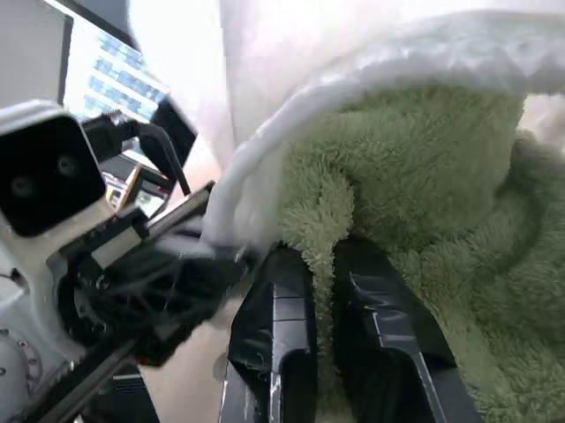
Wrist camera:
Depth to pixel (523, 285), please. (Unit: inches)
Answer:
3.1in
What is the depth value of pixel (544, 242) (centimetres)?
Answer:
8.2cm
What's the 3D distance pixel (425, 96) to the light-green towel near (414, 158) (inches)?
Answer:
0.5in
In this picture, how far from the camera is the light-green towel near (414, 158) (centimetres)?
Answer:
7.5cm
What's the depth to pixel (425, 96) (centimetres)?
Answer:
6.8cm
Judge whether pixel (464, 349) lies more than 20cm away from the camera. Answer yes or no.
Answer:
No
